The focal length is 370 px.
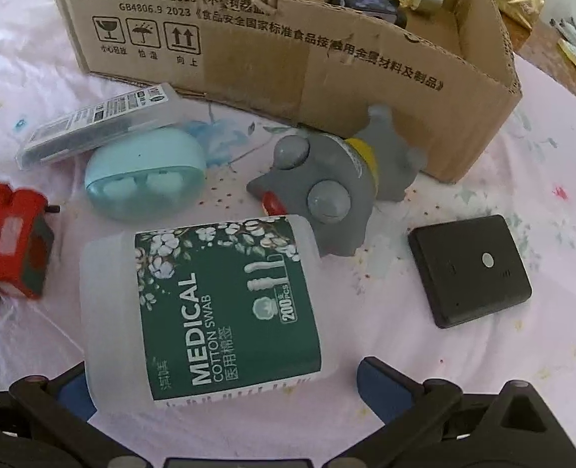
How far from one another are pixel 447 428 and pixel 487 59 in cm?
20.5

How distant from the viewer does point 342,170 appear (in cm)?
14.8

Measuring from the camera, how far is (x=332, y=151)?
5.96 inches

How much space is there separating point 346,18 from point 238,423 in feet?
0.562

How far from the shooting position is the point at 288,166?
0.156 m

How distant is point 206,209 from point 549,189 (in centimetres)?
23.8

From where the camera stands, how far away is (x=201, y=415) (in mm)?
133

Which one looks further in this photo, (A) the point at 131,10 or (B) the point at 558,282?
(B) the point at 558,282

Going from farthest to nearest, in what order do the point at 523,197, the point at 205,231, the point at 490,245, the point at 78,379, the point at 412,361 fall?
the point at 523,197
the point at 490,245
the point at 412,361
the point at 205,231
the point at 78,379

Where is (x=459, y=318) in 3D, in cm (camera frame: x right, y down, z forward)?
(8.2, 3.8, 16.1)

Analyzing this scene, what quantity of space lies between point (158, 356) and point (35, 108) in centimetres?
19.8

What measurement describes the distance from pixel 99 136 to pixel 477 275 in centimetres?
19.6

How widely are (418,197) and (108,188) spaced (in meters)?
0.158

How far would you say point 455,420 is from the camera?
78mm

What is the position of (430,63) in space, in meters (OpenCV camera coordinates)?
(0.063, -0.074, 0.141)

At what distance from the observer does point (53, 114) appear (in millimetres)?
194

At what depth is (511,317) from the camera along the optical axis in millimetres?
173

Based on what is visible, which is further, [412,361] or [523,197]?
[523,197]

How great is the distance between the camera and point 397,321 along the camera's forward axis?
164 mm

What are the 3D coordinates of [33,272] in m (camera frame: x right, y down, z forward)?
(-0.110, 0.015, 0.135)

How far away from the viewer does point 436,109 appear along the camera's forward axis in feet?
0.523

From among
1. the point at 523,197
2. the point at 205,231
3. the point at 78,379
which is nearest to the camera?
the point at 78,379
